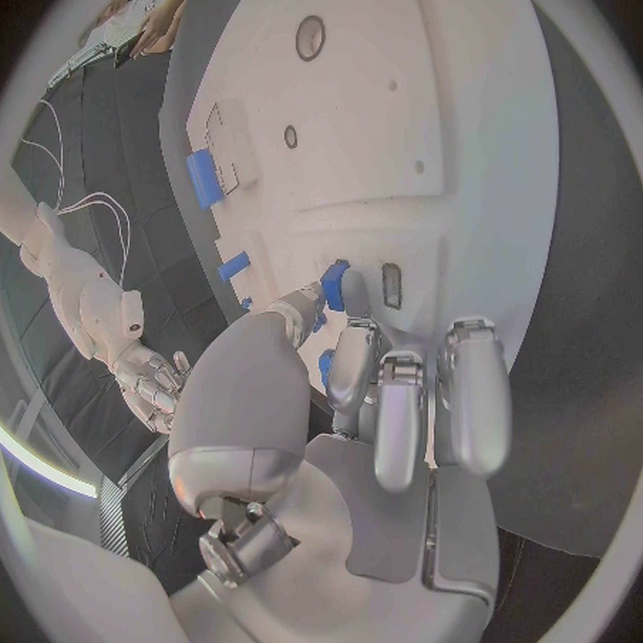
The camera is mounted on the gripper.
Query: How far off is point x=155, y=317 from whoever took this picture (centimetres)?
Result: 78.8 centimetres
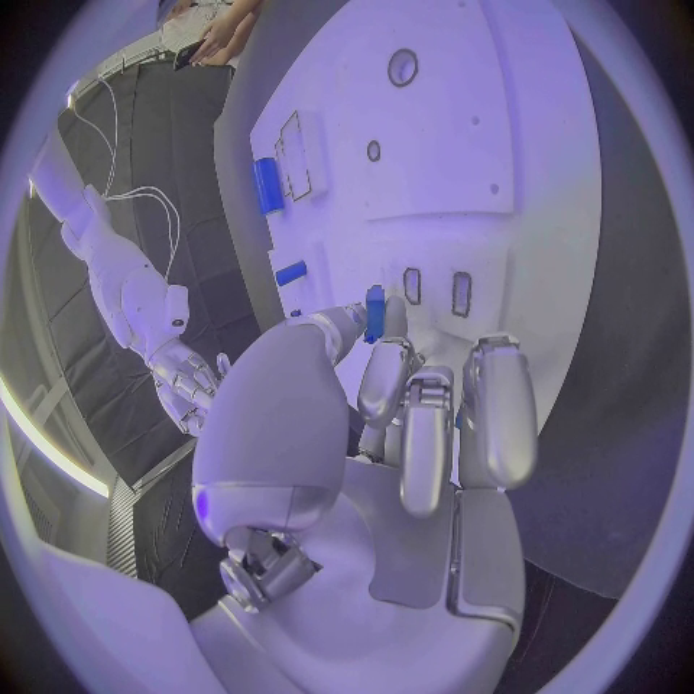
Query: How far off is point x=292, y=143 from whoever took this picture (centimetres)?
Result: 14.7 centimetres
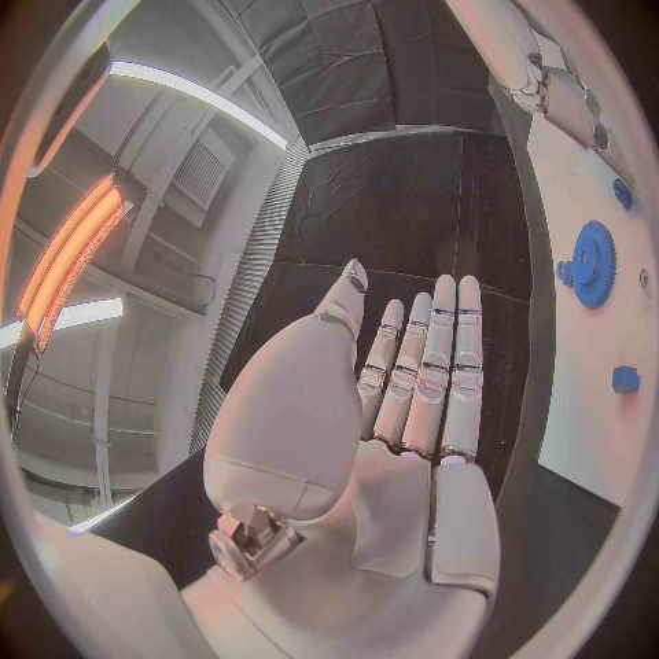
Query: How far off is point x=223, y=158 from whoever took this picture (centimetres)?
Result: 150.5 centimetres
